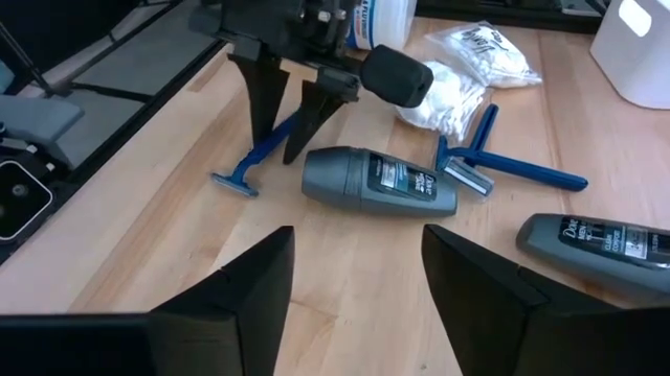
**Question:** what correction lines the end effector up with the white packet near x=451, y=92? horizontal and vertical
a. right by 0.10 m and up by 0.02 m
b. left by 0.10 m and down by 0.02 m
c. right by 0.10 m and down by 0.02 m
d. left by 0.10 m and up by 0.02 m
**Answer:** a.

**Question:** From the tips of the fingers, how far forward along the approach axis is the white packet near x=451, y=92?
a. 0.48 m
b. 0.23 m
**Answer:** b.

